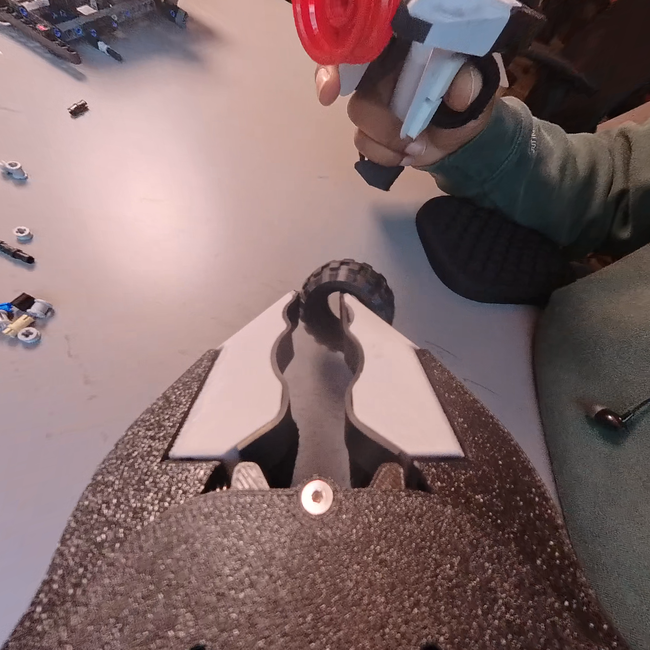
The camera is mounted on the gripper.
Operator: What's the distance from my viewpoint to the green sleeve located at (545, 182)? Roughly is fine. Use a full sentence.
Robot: The camera sees the green sleeve located at (545, 182) at a depth of 10 in.
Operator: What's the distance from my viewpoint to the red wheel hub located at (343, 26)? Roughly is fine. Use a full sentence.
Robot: The camera sees the red wheel hub located at (343, 26) at a depth of 3 in.
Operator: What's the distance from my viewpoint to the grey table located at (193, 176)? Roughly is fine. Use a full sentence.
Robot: The camera sees the grey table located at (193, 176) at a depth of 9 in.
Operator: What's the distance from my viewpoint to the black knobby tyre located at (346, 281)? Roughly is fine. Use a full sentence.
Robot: The camera sees the black knobby tyre located at (346, 281) at a depth of 5 in.
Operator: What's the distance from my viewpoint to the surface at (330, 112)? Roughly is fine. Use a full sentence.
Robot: The camera sees the surface at (330, 112) at a depth of 13 in.
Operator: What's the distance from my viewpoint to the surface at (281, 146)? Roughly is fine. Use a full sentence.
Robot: The camera sees the surface at (281, 146) at a depth of 11 in.
